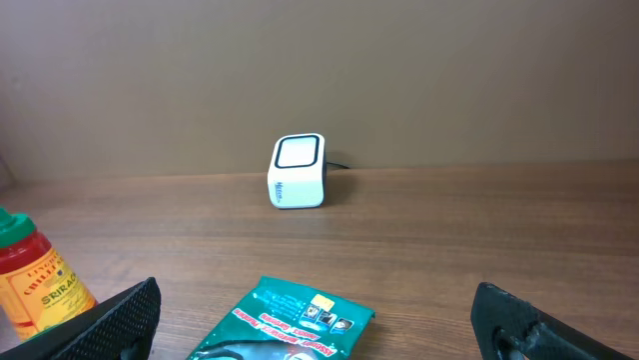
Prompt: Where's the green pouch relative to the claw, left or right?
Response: left

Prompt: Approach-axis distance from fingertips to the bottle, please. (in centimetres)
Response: 13.1

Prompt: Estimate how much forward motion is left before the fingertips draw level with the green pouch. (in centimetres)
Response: 14.3

